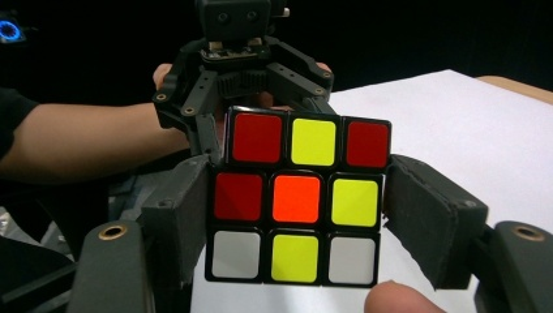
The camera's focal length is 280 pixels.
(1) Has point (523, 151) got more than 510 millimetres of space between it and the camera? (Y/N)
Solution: N
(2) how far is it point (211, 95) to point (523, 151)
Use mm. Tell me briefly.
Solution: It comes to 358 millimetres.
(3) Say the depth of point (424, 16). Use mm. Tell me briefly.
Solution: Somewhere near 1176 millimetres.
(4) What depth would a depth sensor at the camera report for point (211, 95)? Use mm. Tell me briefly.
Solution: Depth: 178 millimetres.
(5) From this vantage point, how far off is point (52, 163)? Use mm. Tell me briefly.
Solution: Estimated at 327 millimetres.
